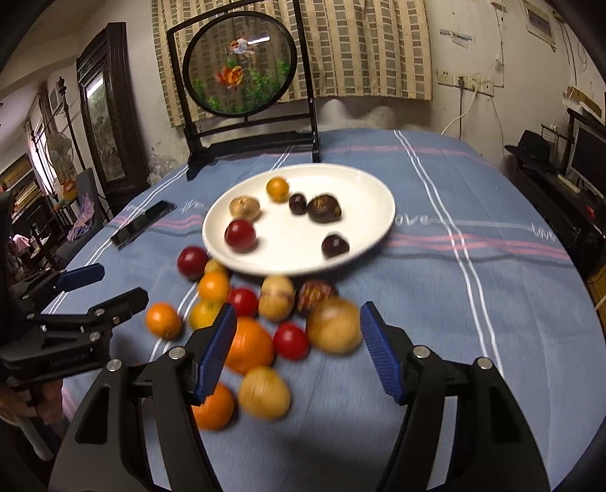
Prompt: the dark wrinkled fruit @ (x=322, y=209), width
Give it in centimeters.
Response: 4.2 centimeters, roughly.

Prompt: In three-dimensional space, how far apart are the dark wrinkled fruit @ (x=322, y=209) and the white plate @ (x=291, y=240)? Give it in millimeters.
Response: It comes to 56 millimeters.

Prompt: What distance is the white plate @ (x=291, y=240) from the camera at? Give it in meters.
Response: Maybe 0.288 meters.

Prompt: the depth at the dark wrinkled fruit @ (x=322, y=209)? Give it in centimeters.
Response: Estimated at 29.1 centimeters.

